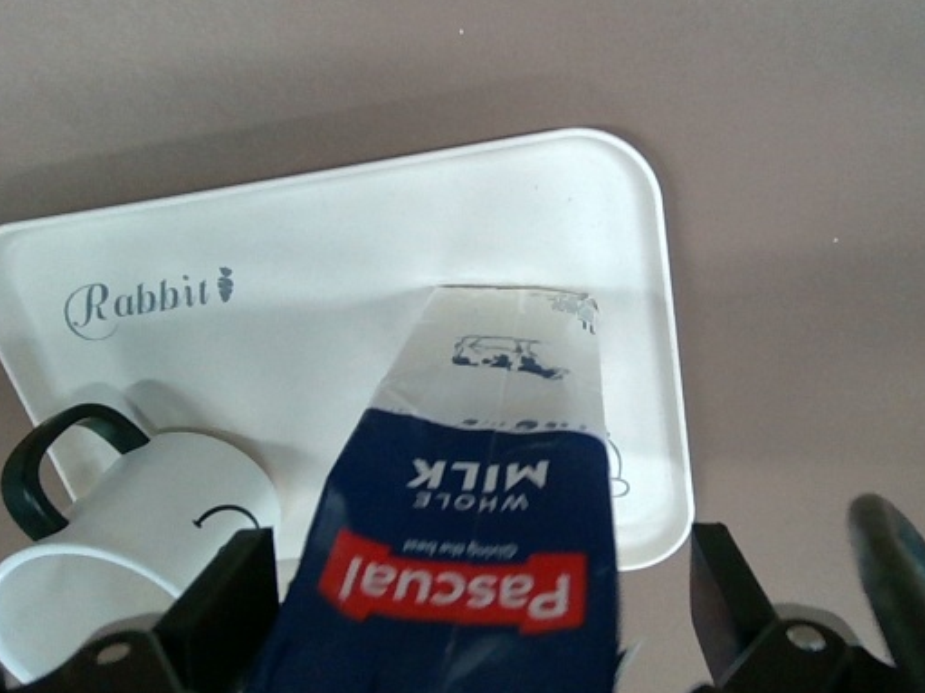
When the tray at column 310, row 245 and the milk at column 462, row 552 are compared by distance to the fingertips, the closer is the milk.
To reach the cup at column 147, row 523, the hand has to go left.
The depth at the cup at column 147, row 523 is 11 inches.
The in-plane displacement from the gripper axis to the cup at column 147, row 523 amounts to 5 inches left and 2 inches down.
